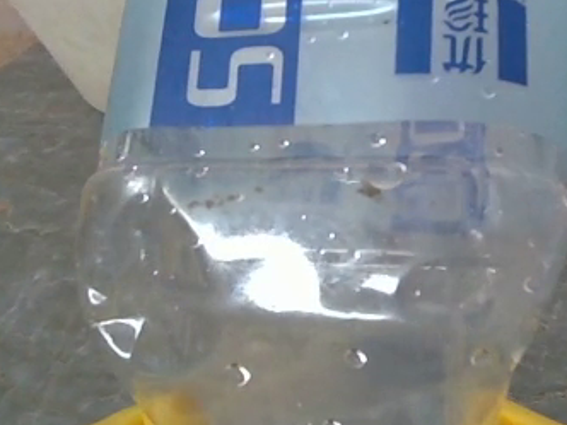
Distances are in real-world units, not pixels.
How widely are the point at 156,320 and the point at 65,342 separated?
30.6 cm

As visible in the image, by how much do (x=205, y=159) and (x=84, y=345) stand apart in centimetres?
30.5

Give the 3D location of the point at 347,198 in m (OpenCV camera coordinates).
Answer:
(0.006, -0.001, 0.064)

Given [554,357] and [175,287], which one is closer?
[175,287]

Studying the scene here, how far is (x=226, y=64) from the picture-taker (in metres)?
0.069

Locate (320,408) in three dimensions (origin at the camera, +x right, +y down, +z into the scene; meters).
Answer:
(0.004, 0.019, 0.066)

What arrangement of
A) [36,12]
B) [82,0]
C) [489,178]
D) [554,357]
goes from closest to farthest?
[489,178], [554,357], [82,0], [36,12]

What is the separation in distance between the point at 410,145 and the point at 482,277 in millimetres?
14

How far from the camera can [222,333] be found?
0.222 feet

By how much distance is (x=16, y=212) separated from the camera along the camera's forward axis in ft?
1.449

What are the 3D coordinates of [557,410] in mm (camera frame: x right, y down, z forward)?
(106, 77, 255)

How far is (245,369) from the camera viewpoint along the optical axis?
0.067 m

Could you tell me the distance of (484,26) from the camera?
64 millimetres

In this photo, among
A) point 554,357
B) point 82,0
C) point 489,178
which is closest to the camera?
point 489,178

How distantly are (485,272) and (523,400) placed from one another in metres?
0.223

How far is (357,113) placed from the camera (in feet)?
0.209

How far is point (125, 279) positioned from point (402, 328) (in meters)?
0.030

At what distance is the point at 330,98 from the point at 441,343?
0.026 m

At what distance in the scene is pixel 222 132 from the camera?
0.223 feet

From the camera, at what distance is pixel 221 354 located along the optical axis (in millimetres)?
68

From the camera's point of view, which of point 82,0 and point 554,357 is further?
point 82,0

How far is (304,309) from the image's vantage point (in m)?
0.065
